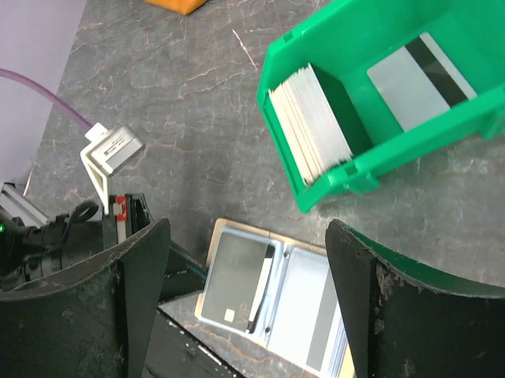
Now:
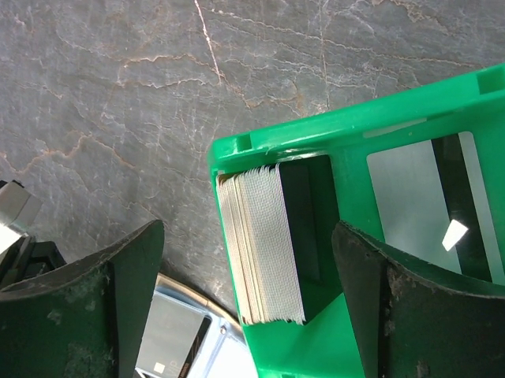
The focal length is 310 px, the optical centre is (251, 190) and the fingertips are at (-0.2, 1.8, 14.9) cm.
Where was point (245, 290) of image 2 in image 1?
[301, 154]
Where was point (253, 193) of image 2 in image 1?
[296, 85]
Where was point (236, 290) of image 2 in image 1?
[295, 159]
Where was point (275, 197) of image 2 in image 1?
[312, 81]
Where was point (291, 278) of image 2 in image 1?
[333, 126]
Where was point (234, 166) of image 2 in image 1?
[279, 76]
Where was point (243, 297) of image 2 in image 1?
[301, 160]
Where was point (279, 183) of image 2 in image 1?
[312, 72]
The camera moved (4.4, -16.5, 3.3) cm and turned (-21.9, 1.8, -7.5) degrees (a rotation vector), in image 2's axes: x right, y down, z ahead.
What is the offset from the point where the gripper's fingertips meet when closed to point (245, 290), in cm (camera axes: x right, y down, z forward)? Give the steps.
In image 1: (301, 154)
Lens distortion: small
Without the rotation = (301, 154) rotated by (21.9, -1.8, 7.5) degrees = (310, 30)
Parallax in y = 30 - 290 = -260 px
Pixels from centre = 30 - 190 = -160 px
Depth = (focal length × move down - pixels from centre × move ahead) / parallax = (310 × (-16.5) - (-160) × 3.3) / (-260) = (-5115 - (-528)) / (-260) = -4587 / (-260) = 17.6 cm
Right of the camera = (x - centre x) × depth / focal length = (245 - 251) × 17.6 / 310 = -0.3 cm
Down from the camera = (y - centre y) × depth / focal length = (290 - 190) × 17.6 / 310 = 5.7 cm
Offset = (right, down, depth) - fingertips = (-0.3, 5.7, 17.6) - (-0.2, 1.8, 14.9) = (-0.1, 3.9, 2.7) cm
If I closed now, would that point be between the fingertips? no
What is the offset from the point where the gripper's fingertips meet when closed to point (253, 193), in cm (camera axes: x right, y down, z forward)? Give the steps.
In image 1: (296, 85)
Lens distortion: small
Without the rotation = (296, 85) rotated by (21.9, -1.8, 7.5) degrees = (321, -65)
Parallax in y = -65 - 193 = -258 px
Pixels from centre = -65 - 190 = -255 px
Depth = (focal length × move down - pixels from centre × move ahead) / parallax = (310 × (-16.5) - (-255) × 3.3) / (-258) = (-5115 - (-841.5)) / (-258) = -4273.5 / (-258) = 16.6 cm
Right of the camera = (x - centre x) × depth / focal length = (253 - 251) × 16.6 / 310 = 0.1 cm
Down from the camera = (y - centre y) × depth / focal length = (193 - 190) × 16.6 / 310 = 0.2 cm
Offset = (right, down, depth) - fingertips = (0.1, 0.2, 16.6) - (-0.2, 1.8, 14.9) = (0.3, -1.6, 1.7) cm
If I closed now, would that point be between the fingertips? no
